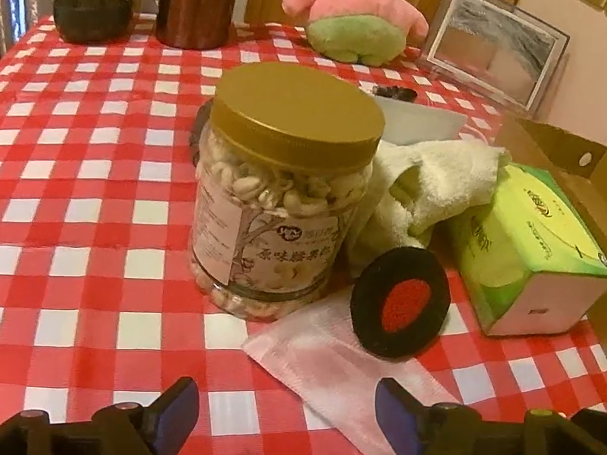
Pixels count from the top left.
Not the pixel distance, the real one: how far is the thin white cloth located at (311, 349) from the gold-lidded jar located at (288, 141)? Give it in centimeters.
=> About 12.8cm.
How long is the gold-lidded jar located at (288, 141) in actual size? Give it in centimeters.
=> That's around 16.2cm.
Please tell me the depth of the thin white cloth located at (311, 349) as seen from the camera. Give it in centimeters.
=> About 26.2cm from the camera.
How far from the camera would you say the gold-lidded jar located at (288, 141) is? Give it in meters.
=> Roughly 0.192m from the viewpoint.
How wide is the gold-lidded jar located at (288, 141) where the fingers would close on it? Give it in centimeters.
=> About 9.0cm across.
